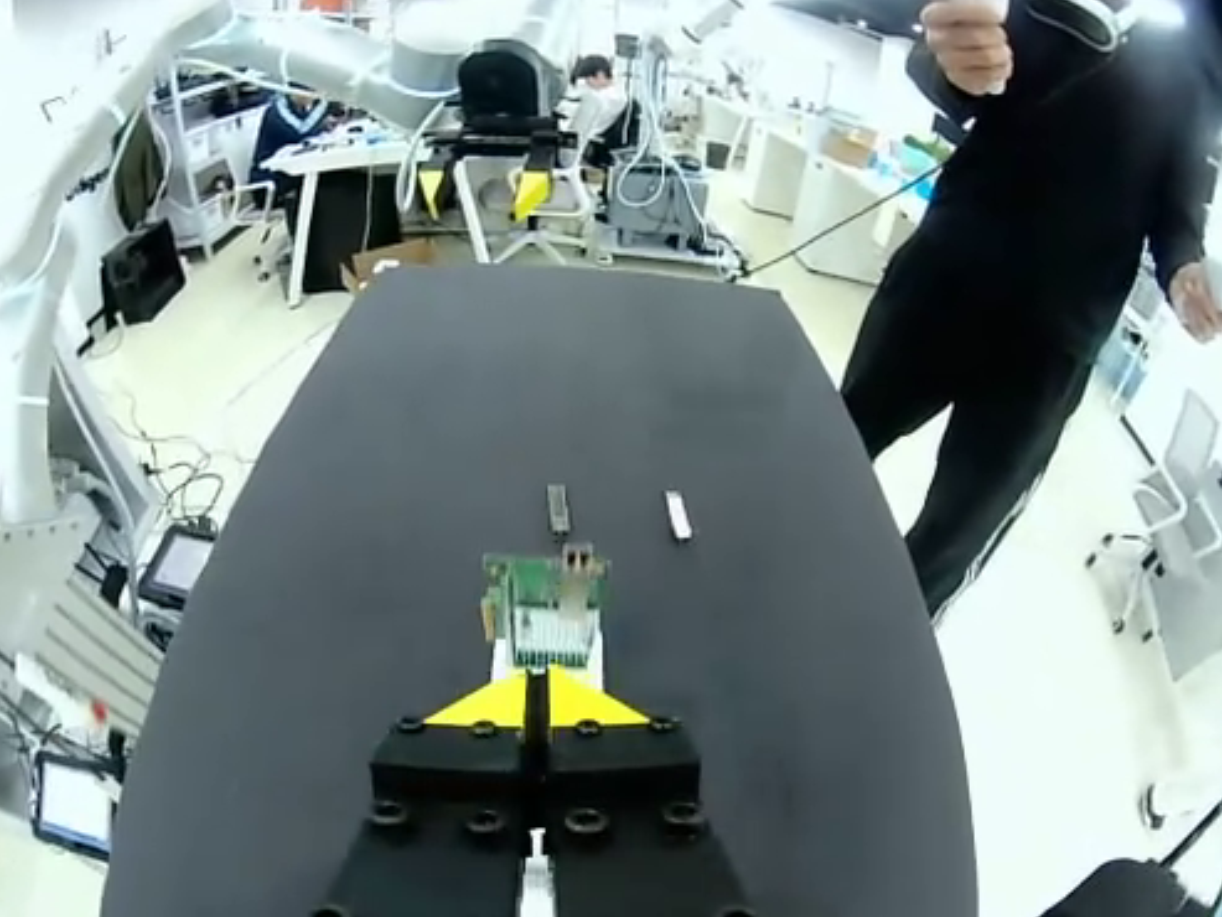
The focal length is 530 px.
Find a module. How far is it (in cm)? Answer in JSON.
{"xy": [544, 601], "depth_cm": 27.6}
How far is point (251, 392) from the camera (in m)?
1.791
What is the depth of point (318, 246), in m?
2.138
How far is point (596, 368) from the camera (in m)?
0.614
